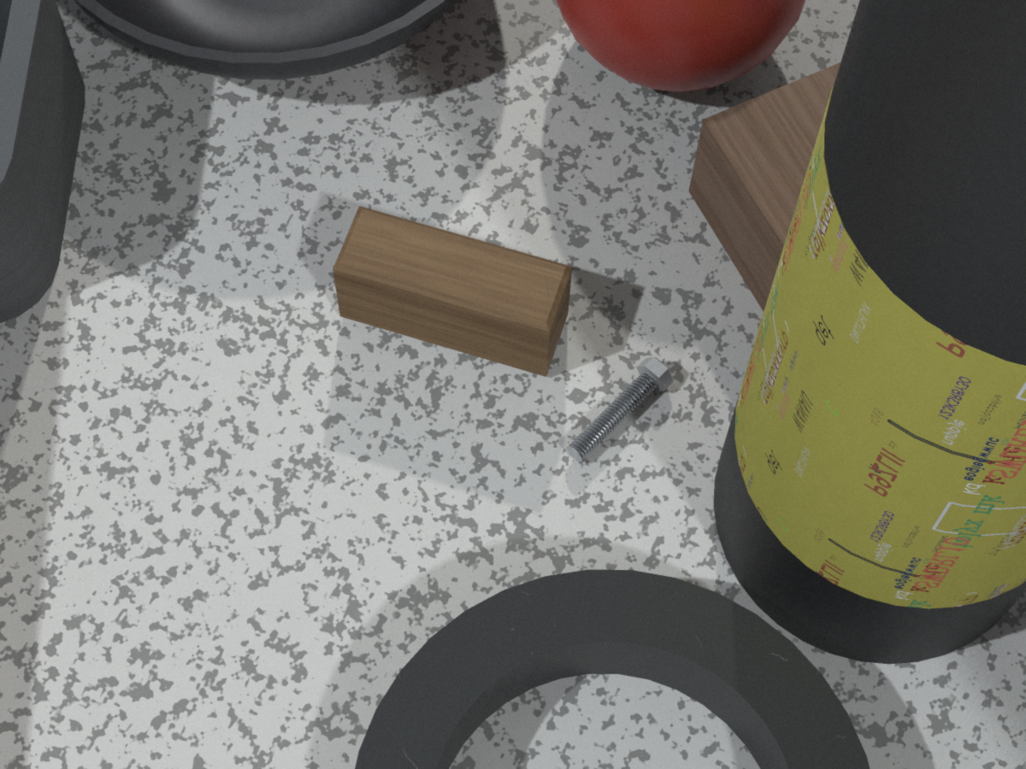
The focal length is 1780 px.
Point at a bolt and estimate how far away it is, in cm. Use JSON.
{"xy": [622, 406], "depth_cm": 42.2}
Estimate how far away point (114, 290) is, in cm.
44.0
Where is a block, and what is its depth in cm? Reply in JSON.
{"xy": [452, 290], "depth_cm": 41.1}
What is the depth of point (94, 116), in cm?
46.2
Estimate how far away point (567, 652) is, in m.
0.382
